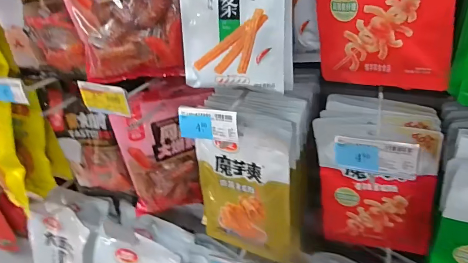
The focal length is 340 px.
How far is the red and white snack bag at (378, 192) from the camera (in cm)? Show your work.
Edges: (385, 112), (384, 249)
Real size ≈ 21.8 cm
Apparent size = √((385 - 384)² + (249 - 112)²) = 137 px
Distance from the camera = focal length × real size / apparent size = 340 × 21.8 / 137 = 54.1 cm
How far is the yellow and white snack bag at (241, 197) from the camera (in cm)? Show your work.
Edges: (243, 113), (253, 254)
Real size ≈ 23.2 cm
Apparent size = √((253 - 243)² + (254 - 113)²) = 141 px
Distance from the camera = focal length × real size / apparent size = 340 × 23.2 / 141 = 55.9 cm
